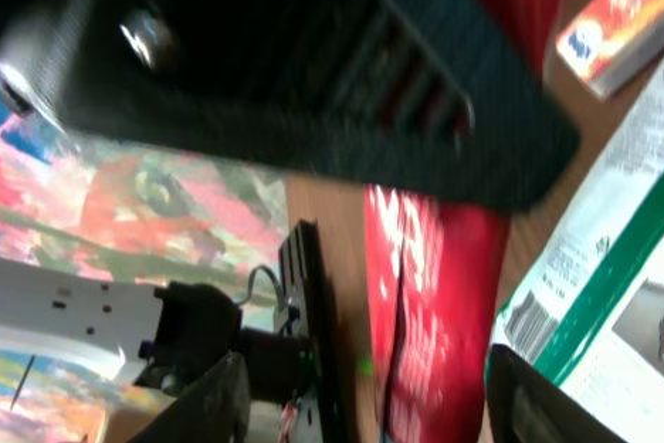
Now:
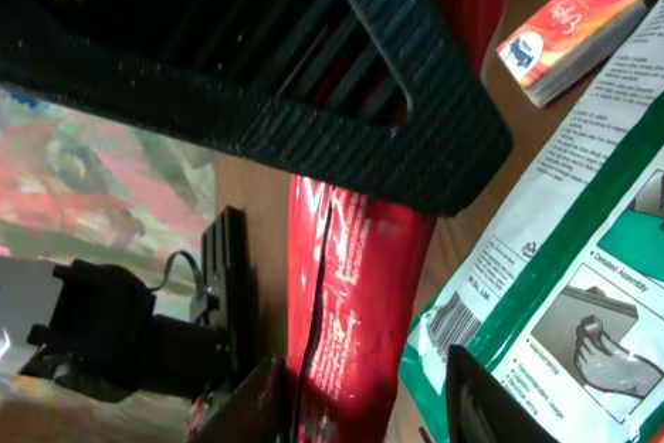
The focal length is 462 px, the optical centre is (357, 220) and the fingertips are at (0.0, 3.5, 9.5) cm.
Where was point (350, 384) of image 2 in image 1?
[437, 384]
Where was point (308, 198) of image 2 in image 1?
[382, 208]
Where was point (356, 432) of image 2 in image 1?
[446, 432]
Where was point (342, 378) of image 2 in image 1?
[429, 379]
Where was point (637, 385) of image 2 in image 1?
out of view
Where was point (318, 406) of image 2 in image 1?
[407, 408]
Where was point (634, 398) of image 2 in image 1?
out of view
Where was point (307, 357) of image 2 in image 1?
[393, 360]
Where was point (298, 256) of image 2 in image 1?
[376, 263]
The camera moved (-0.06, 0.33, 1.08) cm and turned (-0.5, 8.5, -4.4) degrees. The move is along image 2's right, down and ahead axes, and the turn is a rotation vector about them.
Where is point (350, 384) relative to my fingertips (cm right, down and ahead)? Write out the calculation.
Same point in image 1: (437, 384)
Lens distortion: small
Corrected for the turn = (437, 384) rotated by (0.5, -8.5, 4.4) degrees = (355, 380)
Parallax in x = 355 - 350 = 5 px, too small to triangulate
Depth ~ 7.5 cm
Right of the camera = (x - centre x) * depth / focal length = (350 - 357) * 7.5 / 462 = -0.1 cm
Down from the camera = (y - centre y) * depth / focal length = (384 - 220) * 7.5 / 462 = 2.7 cm
Offset = (right, down, depth) - fingertips = (-0.1, 2.7, 7.5) - (0.0, 3.5, 9.5) = (-0.1, -0.8, -2.0) cm
Is that point where the fingertips would close? maybe
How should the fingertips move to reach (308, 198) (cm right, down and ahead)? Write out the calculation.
Same point in image 1: (382, 208)
Lens distortion: small
Corrected for the turn = (382, 208) rotated by (0.5, -8.5, 4.4) degrees = (314, 203)
Parallax in x = 314 - 308 = 6 px, too small to triangulate
Depth ~ 7.6 cm
Right of the camera = (x - centre x) * depth / focal length = (308 - 357) * 7.6 / 462 = -0.8 cm
Down from the camera = (y - centre y) * depth / focal length = (198 - 220) * 7.6 / 462 = -0.4 cm
Offset = (right, down, depth) - fingertips = (-0.8, -0.4, 7.6) - (0.0, 3.5, 9.5) = (-0.8, -3.9, -1.9) cm
Is that point where the fingertips would close? no
